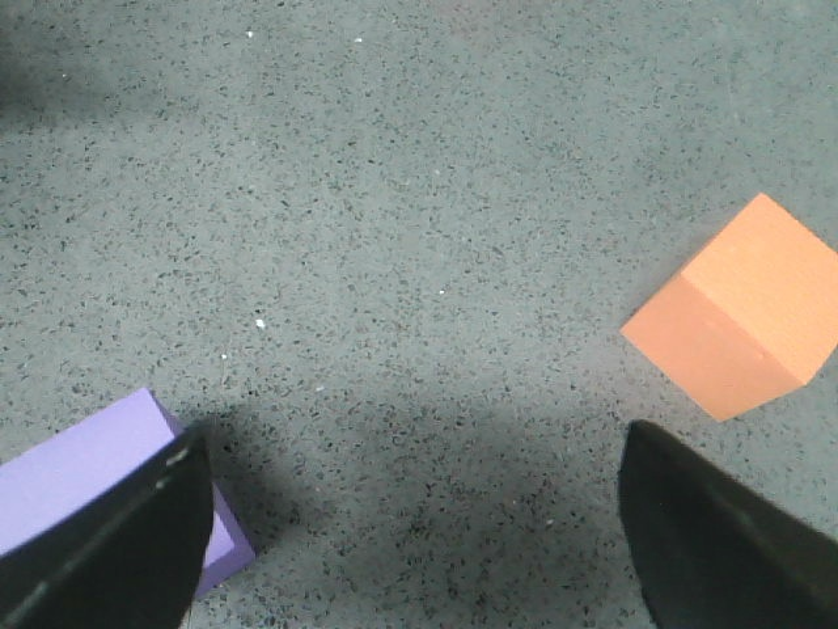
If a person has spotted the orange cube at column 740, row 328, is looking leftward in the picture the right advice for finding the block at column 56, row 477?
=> Yes
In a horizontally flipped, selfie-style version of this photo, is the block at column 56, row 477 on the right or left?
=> Right
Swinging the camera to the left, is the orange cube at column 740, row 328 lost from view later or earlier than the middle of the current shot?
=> Earlier
